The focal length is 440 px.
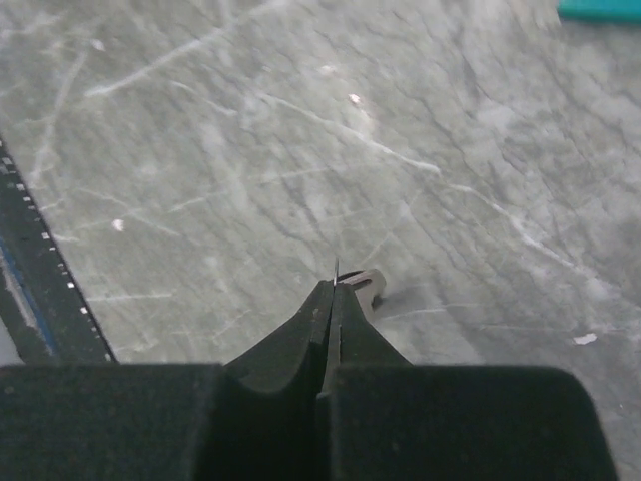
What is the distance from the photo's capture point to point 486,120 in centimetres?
15.7

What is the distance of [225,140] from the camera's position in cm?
22.4

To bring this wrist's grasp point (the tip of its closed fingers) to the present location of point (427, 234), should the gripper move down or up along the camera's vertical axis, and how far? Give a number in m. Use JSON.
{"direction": "up", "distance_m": 0.020}

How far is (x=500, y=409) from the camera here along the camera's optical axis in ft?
0.100

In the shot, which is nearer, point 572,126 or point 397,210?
point 572,126

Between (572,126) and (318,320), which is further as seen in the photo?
(572,126)

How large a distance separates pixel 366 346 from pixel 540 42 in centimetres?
12.3

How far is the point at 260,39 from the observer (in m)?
0.201

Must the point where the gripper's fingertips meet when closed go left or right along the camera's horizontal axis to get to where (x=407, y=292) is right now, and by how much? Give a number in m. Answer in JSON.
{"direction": "right", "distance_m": 0.033}

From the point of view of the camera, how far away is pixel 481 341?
0.572 ft

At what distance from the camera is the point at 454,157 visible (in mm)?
165

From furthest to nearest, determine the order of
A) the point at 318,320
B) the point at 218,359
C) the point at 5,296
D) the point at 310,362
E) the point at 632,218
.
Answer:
the point at 5,296 > the point at 218,359 > the point at 632,218 > the point at 318,320 > the point at 310,362

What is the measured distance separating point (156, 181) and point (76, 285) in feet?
0.414

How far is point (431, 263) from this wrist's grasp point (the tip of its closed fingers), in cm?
5.2

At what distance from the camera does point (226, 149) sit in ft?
0.737

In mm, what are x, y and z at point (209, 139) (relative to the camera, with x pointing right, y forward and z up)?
(-57, 229, 52)

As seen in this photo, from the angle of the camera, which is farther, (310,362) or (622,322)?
(622,322)

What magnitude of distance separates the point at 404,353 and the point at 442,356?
1.8cm

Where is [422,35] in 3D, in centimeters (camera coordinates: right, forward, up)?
(3.9, 16.2, 7.8)

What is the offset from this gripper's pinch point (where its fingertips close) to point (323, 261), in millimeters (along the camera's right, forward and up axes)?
(-3, 58, 8)

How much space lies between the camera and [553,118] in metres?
0.145

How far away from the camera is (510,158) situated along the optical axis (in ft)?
0.508

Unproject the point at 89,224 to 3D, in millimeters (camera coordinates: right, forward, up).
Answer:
(-154, 301, 10)

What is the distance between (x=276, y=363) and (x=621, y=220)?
0.422 ft

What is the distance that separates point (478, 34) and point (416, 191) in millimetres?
62

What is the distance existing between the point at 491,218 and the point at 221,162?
0.450 ft

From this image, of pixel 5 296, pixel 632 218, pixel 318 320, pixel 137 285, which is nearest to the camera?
pixel 318 320
